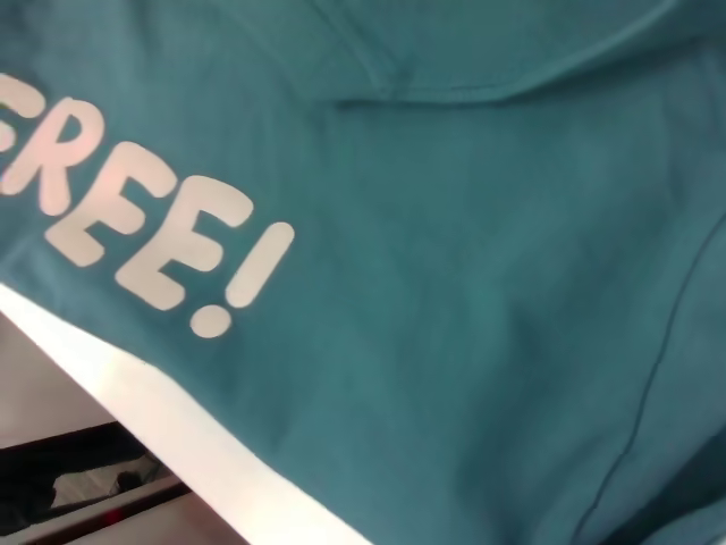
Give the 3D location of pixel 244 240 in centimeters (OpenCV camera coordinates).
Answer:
(-5.1, -1.4, 27.6)

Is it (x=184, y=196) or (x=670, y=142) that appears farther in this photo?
(x=184, y=196)

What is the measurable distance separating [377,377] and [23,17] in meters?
0.247

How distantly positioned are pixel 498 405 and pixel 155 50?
0.206 metres

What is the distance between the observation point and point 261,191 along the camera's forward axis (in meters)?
0.273

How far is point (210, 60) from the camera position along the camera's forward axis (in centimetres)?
28.6

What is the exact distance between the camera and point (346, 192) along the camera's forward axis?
0.261 metres

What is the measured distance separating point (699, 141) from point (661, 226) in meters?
0.028

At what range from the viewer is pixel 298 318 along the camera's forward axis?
0.266 m

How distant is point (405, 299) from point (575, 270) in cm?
5.9

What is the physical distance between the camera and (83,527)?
0.553m

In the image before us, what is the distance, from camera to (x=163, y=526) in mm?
580

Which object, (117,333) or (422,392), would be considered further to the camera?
(117,333)

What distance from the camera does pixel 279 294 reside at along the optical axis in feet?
0.885

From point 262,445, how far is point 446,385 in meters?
0.080

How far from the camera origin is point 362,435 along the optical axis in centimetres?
24.5

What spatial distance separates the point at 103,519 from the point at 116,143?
38.8 centimetres

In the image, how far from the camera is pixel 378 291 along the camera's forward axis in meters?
0.252

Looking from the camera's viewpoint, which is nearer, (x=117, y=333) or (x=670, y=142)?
(x=670, y=142)

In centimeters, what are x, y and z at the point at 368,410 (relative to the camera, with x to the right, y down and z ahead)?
(-0.1, 4.9, 24.6)

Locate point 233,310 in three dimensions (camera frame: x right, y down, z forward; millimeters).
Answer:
(-56, 15, 279)
